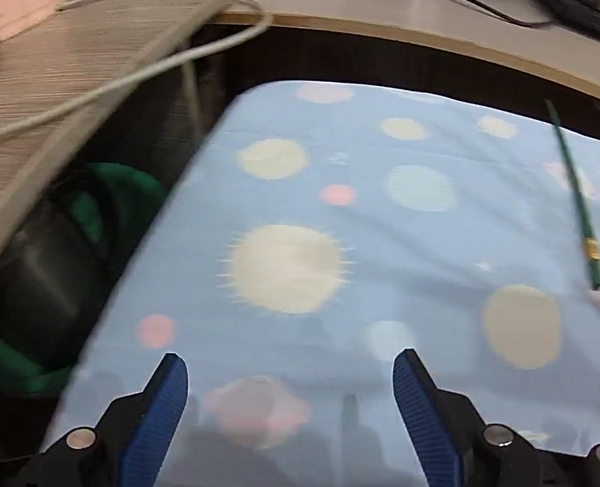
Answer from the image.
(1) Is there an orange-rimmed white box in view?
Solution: No
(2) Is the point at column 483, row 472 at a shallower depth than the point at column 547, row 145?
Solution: Yes
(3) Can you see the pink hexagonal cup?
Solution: No
